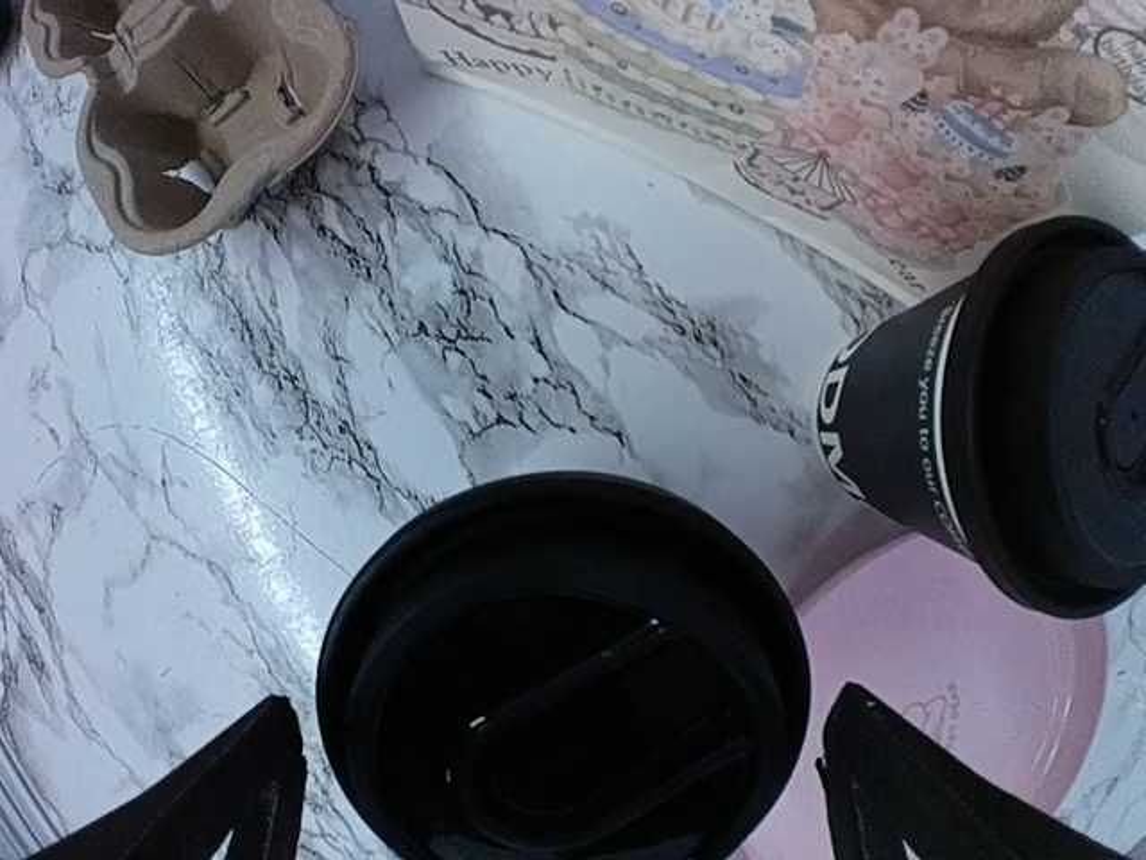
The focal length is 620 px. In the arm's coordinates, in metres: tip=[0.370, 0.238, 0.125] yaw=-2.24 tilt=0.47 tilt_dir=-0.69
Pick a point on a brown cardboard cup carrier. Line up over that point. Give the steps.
Brown cardboard cup carrier: at (217, 94)
Going straight down, the gripper lands at: (565, 739)
Gap right in the image ≈ -0.137 m
Gap up in the image ≈ 0.189 m
Image right, in the arm's axes = (cos(yaw), sin(yaw)) = (cos(-2.24), sin(-2.24)) = (-0.620, -0.784)
Image up, in the arm's axes = (-sin(yaw), cos(yaw)) = (0.784, -0.620)
Move = gap right · image right + gap up · image up = -0.137 · (-0.620, -0.784) + 0.189 · (0.784, -0.620) = (0.233, -0.010) m
Target = tip + move = (0.370, 0.238) + (0.233, -0.010) = (0.603, 0.228) m
Length of the move = √(0.233² + (-0.010)²) = 0.233 m
Lined up before moving (within 0.02 m)? 0.233 ≥ 0.02, so no
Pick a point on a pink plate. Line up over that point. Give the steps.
Pink plate: at (1005, 681)
Going straight down, the gripper lands at: (565, 739)
Gap right in the image ≈ 0.191 m
Gap up in the image ≈ -0.058 m (measured parallel to the ground, though from here the point appears above the landing spot)
Image right, in the arm's axes = (cos(yaw), sin(yaw)) = (cos(-2.24), sin(-2.24)) = (-0.620, -0.784)
Image up, in the arm's axes = (-sin(yaw), cos(yaw)) = (0.784, -0.620)
Move = gap right · image right + gap up · image up = 0.191 · (-0.620, -0.784) + (-0.058) · (0.784, -0.620) = (-0.164, -0.114) m
Target = tip + move = (0.370, 0.238) + (-0.164, -0.114) = (0.206, 0.124) m
Length of the move = √((-0.164)² + (-0.114)²) = 0.200 m
Lined up before moving (within 0.02 m)? 0.200 ≥ 0.02, so no
